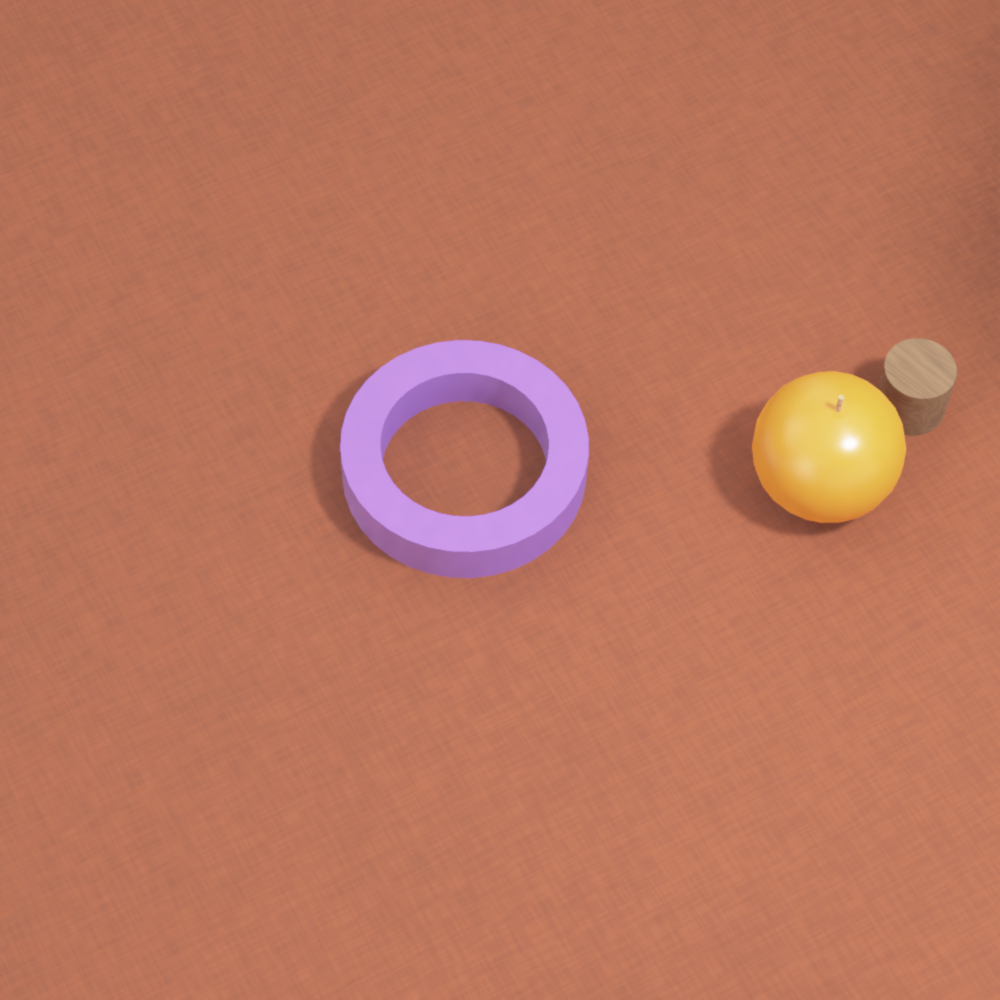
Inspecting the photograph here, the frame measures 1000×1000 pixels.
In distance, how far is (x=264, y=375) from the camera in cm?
119.6

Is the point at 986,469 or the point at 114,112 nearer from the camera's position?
the point at 986,469

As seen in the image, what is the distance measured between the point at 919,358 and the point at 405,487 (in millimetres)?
242

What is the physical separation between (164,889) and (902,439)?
0.376m

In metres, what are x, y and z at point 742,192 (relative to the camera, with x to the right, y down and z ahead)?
(0.119, -0.151, 1.256)

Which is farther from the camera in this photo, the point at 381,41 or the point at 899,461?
the point at 381,41

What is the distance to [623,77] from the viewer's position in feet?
4.237

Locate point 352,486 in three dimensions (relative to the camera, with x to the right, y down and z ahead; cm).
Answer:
(-6.6, -0.6, 113.9)

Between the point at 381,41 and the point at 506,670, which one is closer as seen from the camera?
the point at 506,670

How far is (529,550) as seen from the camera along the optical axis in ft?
3.738

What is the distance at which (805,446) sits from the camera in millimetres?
1116

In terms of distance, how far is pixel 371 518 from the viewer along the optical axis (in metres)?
1.134

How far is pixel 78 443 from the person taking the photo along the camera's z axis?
3.857ft

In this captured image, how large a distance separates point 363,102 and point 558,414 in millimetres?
221

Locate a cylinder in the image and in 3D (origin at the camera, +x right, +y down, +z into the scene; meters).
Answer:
(918, 383), at (0.190, -0.053, 1.163)

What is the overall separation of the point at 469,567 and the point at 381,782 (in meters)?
0.107

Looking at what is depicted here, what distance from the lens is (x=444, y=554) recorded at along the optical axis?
112.7 cm

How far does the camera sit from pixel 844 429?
3.658 ft
